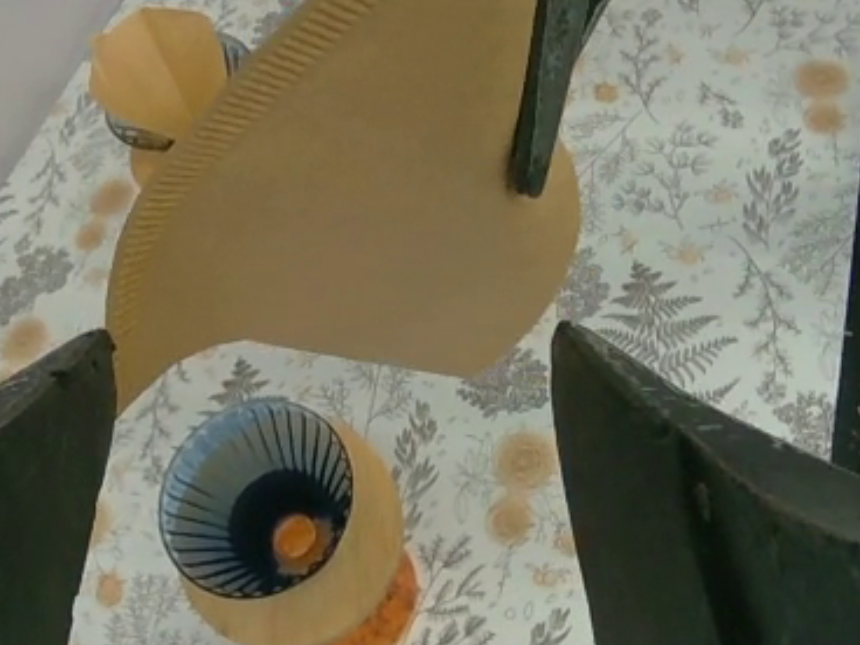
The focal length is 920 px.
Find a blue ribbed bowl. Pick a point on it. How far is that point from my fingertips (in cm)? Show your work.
Where the fingertips would meet: pixel (328, 355), depth ≈ 14.9 cm
Blue ribbed bowl: pixel (267, 459), depth ≈ 47.4 cm
Forward = object depth - fingertip depth = 47.4 - 14.9 = 32.5 cm
Right of the fingertips ≈ -3.6 cm
Down from the fingertips ≈ 9.7 cm
Distance = sqrt(forward^2 + right^2 + down^2) = sqrt(32.5^2 + (-3.6)^2 + 9.7^2) = 34.1 cm
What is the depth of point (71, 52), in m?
0.932
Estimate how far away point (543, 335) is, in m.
0.649
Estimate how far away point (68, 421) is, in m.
0.124
